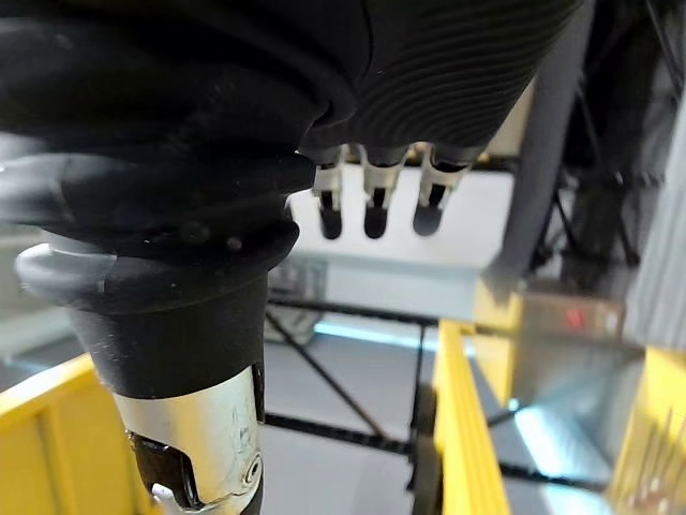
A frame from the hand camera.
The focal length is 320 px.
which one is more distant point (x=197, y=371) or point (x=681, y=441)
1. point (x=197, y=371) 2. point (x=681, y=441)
2
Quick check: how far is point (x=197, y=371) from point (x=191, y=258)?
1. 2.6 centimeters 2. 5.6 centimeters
1
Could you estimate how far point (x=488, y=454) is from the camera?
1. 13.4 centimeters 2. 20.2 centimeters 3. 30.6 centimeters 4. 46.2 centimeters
4
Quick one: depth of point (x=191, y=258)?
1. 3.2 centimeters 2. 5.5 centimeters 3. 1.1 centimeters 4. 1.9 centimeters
2
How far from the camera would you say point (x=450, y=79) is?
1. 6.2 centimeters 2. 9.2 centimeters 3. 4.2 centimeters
1
